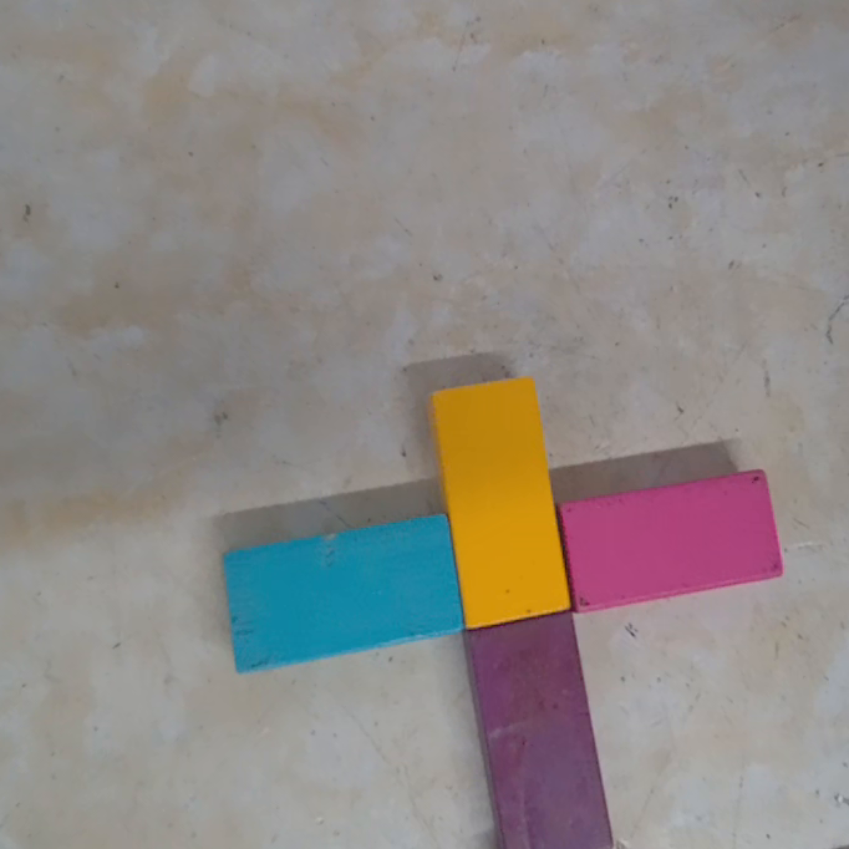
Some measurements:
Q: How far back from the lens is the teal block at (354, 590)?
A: ~21.6 cm
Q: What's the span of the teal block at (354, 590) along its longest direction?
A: ~5.9 cm
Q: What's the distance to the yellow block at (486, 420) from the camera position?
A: ~22.5 cm
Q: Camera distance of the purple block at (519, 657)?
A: ~21.9 cm
